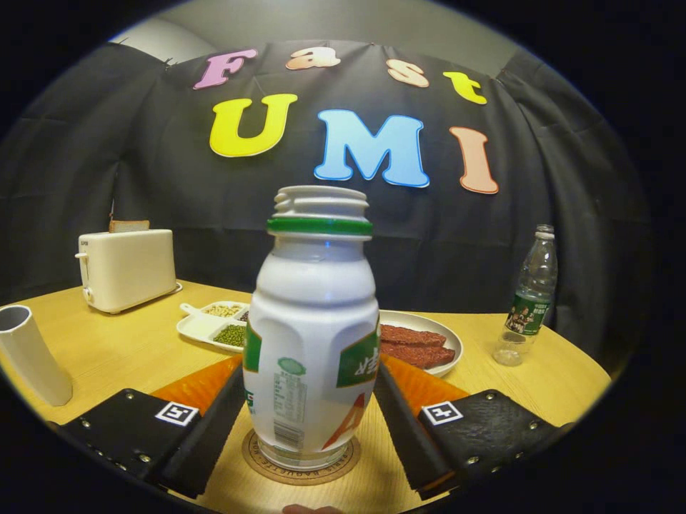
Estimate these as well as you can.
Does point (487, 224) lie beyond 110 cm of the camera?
nope

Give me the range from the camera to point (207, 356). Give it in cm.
about 23.1 cm

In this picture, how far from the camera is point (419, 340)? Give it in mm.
about 321 mm

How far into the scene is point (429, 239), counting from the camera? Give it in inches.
about 24.6 in

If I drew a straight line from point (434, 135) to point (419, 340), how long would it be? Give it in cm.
about 66.1 cm

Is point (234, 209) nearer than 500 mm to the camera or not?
nope

